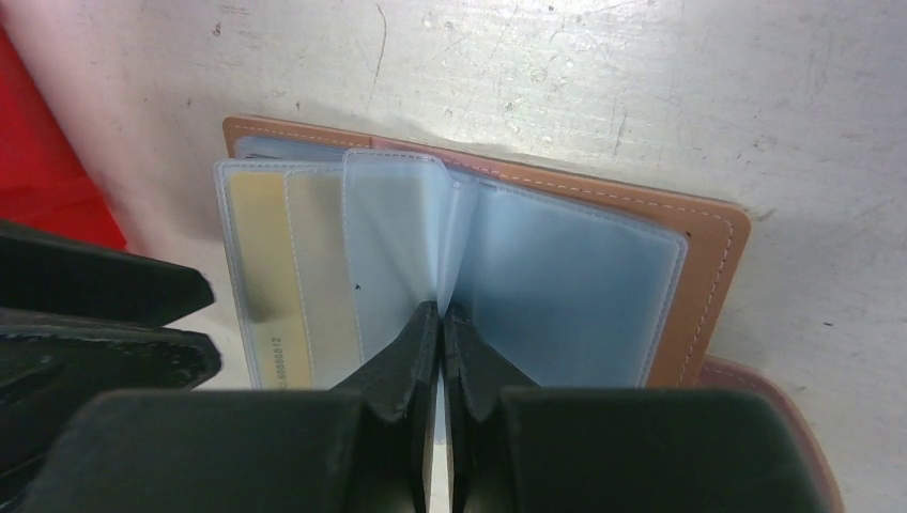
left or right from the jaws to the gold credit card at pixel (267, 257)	left
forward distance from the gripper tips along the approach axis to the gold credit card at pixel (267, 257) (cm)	0.7
